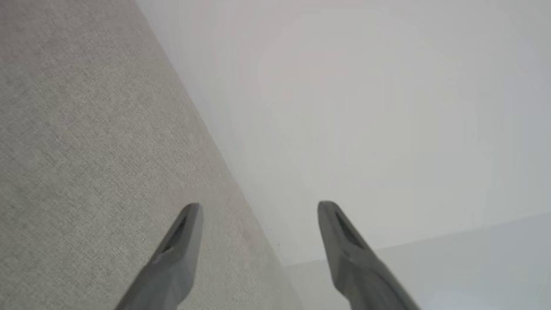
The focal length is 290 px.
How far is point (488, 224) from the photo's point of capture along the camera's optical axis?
0.668 m

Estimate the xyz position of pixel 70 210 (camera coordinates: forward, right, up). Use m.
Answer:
(0.169, -0.126, -0.034)

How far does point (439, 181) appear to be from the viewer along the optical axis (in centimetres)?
61.6

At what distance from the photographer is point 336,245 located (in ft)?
0.266

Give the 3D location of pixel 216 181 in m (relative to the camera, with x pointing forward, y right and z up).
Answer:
(0.358, -0.074, -0.033)

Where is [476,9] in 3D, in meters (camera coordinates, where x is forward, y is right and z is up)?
(0.446, 0.304, 0.220)

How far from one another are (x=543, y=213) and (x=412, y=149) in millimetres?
357

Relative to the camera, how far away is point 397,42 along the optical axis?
0.478 meters

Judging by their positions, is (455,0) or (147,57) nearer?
(147,57)

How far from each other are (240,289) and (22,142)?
0.830ft

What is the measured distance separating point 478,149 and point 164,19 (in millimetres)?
623

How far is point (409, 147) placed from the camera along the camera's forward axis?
1.900 feet

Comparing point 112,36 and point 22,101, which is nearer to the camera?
point 22,101

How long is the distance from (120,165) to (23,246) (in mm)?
86

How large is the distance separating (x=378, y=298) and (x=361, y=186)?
59.4cm

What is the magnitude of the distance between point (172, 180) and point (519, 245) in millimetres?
835

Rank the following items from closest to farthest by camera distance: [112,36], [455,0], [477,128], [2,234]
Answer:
[2,234], [112,36], [455,0], [477,128]

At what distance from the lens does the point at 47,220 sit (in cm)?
15.5

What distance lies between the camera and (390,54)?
487 mm

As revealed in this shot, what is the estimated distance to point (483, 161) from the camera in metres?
0.580

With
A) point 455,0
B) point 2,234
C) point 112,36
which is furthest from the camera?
point 455,0

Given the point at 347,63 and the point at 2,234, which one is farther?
the point at 347,63

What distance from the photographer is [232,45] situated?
0.495 metres
